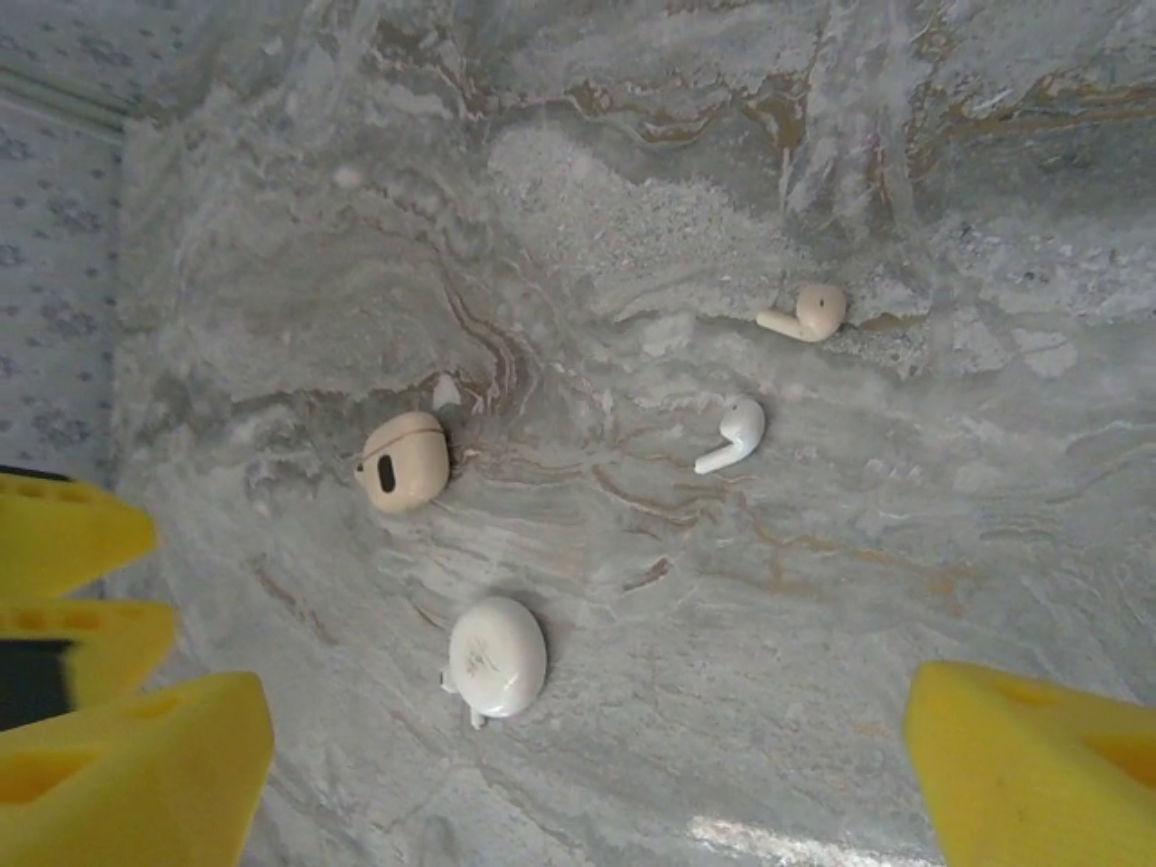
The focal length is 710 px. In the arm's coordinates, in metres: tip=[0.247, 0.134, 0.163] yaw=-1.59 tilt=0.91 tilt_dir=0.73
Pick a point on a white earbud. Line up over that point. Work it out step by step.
White earbud: at (745, 423)
Spot straight below the gripper: (927, 616)
Gap right in the image ≈ -0.048 m
Gap up in the image ≈ 0.062 m
Image right, in the arm's axes = (cos(yaw), sin(yaw)) = (cos(-1.59), sin(-1.59)) = (-0.019, -1.000)
Image up, in the arm's axes = (-sin(yaw), cos(yaw)) = (1.000, -0.019)
Move = gap right * image right + gap up * image up = -0.048 * (-0.019, -1.000) + 0.062 * (1.000, -0.019) = (0.063, 0.047) m
Target = tip + move = (0.247, 0.134) + (0.063, 0.047) = (0.310, 0.181) m
Distance to move = sqrt(0.063^2 + 0.047^2) = 0.079 m
Lined up already (within 0.02 m)? 0.079 >= 0.02, so no
